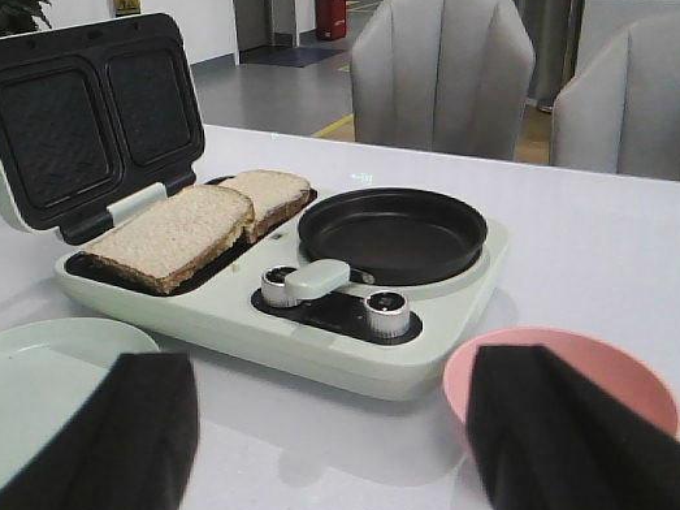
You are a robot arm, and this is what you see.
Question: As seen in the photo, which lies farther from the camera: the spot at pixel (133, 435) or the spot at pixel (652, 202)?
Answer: the spot at pixel (652, 202)

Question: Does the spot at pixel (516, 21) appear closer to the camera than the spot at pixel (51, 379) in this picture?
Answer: no

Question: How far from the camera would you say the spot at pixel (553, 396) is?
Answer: 0.092 m

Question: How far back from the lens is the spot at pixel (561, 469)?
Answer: 0.080 m

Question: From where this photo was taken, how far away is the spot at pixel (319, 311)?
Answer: 0.466 m

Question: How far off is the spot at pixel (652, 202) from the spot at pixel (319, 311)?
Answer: 0.512 m

